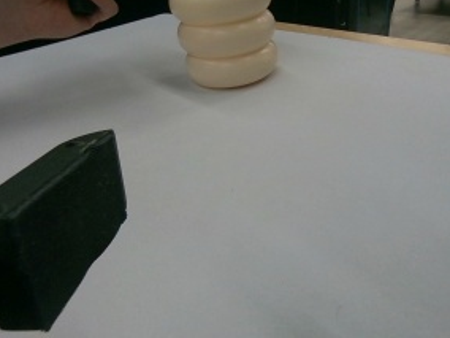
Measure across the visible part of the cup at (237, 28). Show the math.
True span: about 9.7 cm
Edge pixels: (177, 35), (273, 25)
Apparent span = sqrt((273 - 177)^2 + (35 - 25)^2) = 97 px
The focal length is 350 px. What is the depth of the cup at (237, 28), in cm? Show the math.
Distance = focal length * true span / apparent span = 350 * 9.7 / 97 = 35.0 cm
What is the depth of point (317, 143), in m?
0.262
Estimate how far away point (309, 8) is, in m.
1.523
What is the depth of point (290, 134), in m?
0.276
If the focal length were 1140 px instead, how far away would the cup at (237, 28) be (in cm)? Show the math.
Distance = focal length * true span / apparent span = 1140 * 9.7 / 97 = 114.0 cm
